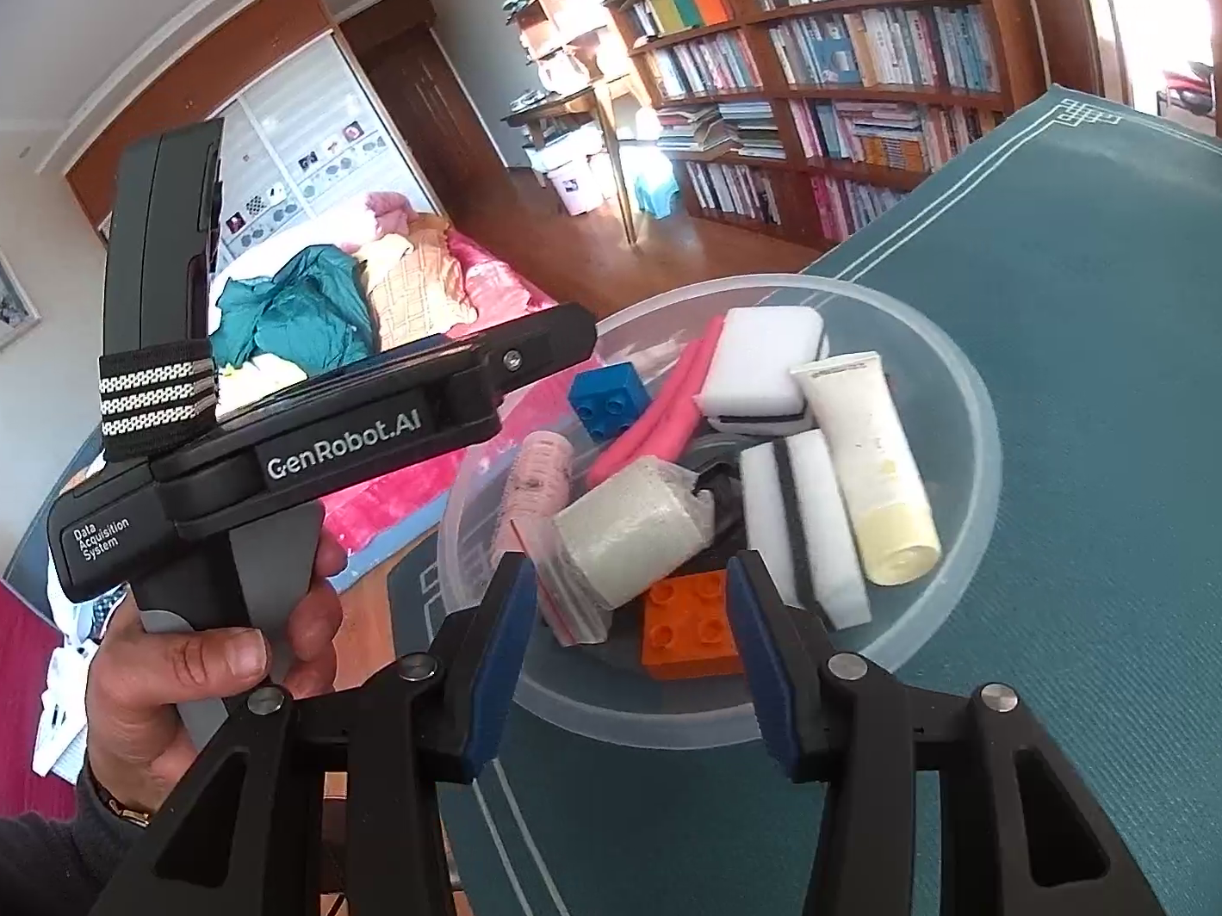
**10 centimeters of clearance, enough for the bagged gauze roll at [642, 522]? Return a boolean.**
true

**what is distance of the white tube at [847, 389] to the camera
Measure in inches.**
about 7.0 inches

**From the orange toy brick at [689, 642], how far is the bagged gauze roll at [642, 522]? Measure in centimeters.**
about 4.1 centimeters

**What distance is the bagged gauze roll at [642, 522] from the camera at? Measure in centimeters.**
about 16.0 centimeters

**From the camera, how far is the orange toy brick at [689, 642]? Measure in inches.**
about 6.0 inches

